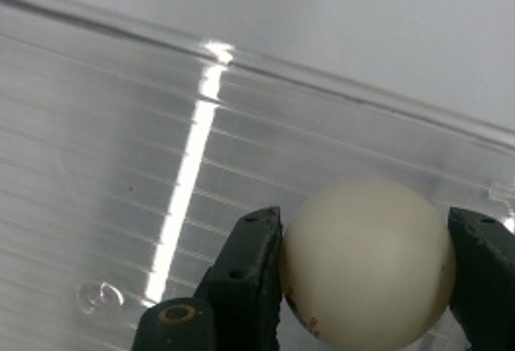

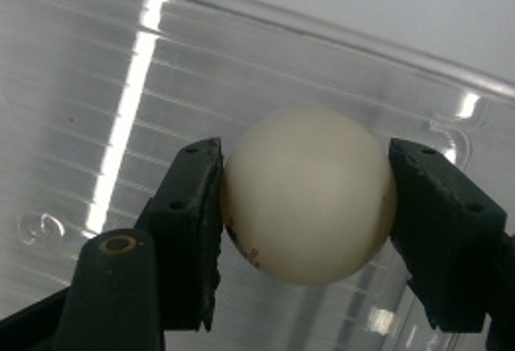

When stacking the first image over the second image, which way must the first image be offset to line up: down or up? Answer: Up
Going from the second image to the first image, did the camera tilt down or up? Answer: Up
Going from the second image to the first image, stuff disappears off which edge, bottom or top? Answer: Bottom
